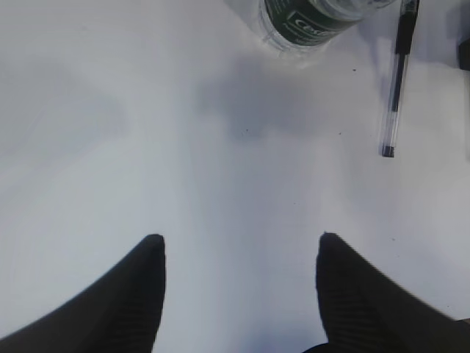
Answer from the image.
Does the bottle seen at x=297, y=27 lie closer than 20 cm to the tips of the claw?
Yes.
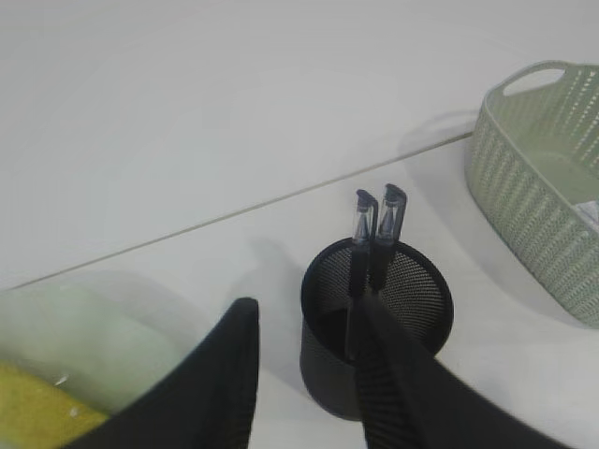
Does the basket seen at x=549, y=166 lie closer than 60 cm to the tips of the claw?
Yes.
